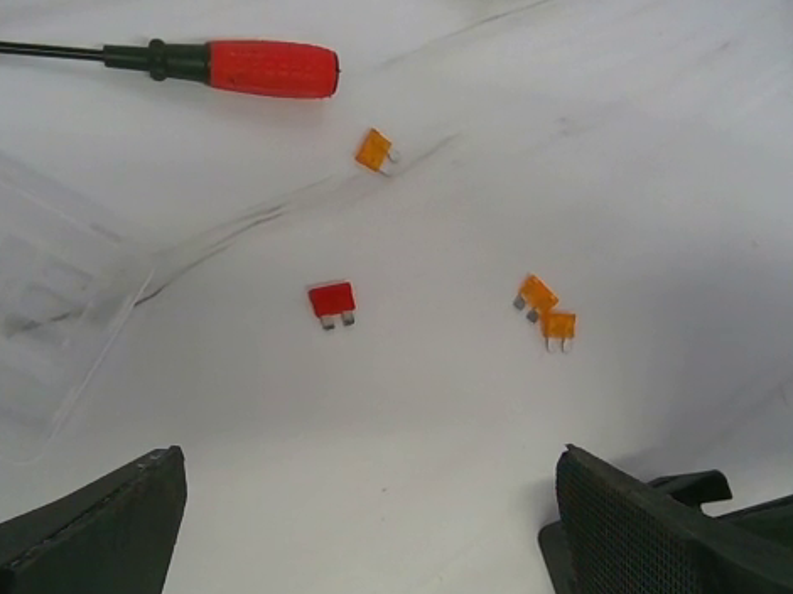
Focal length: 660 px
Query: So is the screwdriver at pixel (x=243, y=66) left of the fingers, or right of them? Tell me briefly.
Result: Left.
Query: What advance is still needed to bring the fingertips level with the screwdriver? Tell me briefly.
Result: 7.8 in ahead.
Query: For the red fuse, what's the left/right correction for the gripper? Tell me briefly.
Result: 0.4 in left, more or less.
